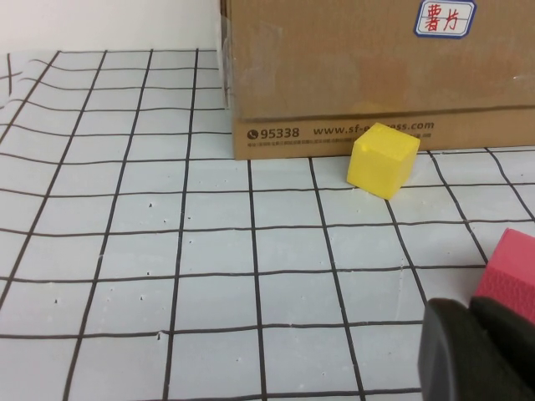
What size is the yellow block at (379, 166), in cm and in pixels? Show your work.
Actual span ~ 4.9 cm
Edges: (369, 192), (394, 129)
Span in pixels = sqrt((394 - 369)**2 + (192 - 129)**2) = 68 px
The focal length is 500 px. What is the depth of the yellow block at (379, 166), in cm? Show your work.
Distance = focal length * actual span / span in pixels = 500 * 4.9 / 68 = 36.0 cm
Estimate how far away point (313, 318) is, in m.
0.288
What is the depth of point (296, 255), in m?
0.326
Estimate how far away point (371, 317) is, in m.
0.289
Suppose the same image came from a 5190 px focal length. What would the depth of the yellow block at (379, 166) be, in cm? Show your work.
Distance = focal length * actual span / span in pixels = 5190 * 4.9 / 68 = 374.0 cm
